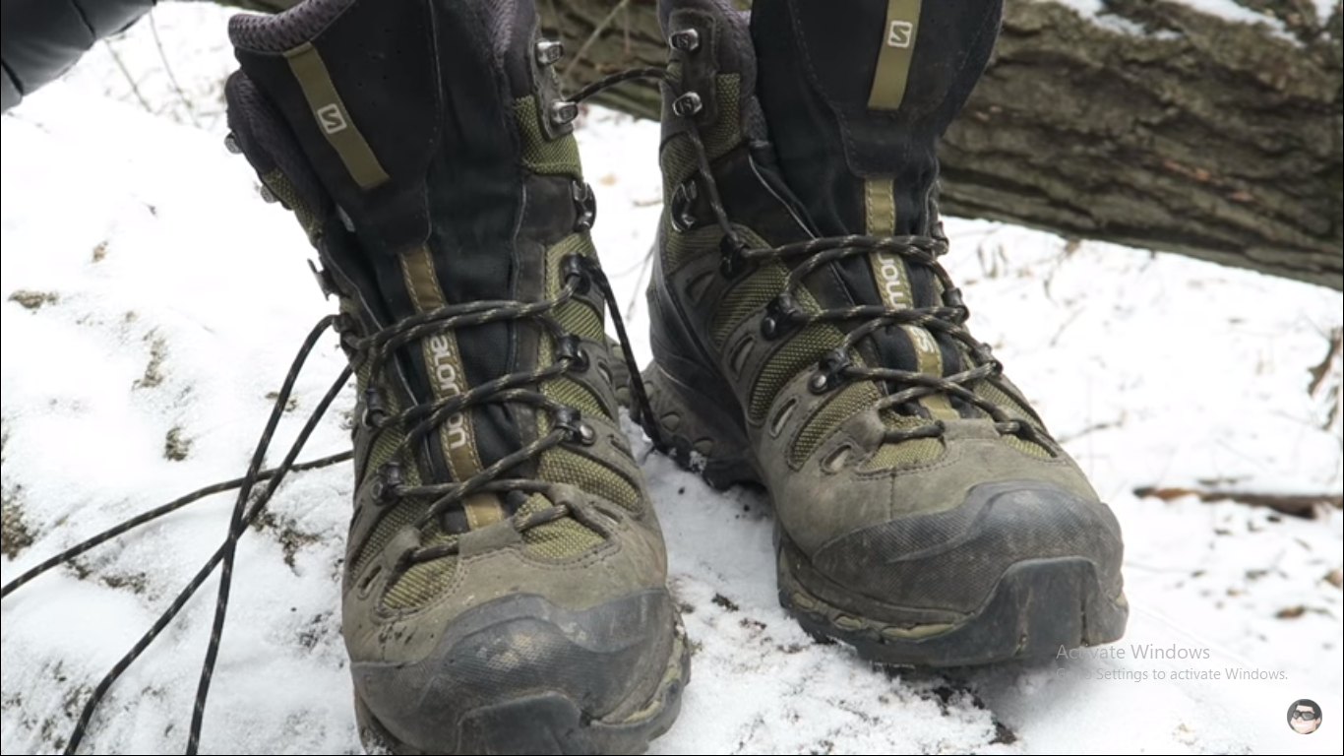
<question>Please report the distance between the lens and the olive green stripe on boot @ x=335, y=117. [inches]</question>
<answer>24.8 inches</answer>
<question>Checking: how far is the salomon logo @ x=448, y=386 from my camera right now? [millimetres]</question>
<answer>657 millimetres</answer>
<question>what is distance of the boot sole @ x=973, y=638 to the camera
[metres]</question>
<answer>0.612 metres</answer>
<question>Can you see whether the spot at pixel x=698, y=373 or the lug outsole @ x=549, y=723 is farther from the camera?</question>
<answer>the spot at pixel x=698, y=373</answer>
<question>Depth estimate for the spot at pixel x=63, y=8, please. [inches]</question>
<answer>19.9 inches</answer>
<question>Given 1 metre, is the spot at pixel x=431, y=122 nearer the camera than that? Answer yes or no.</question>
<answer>yes</answer>
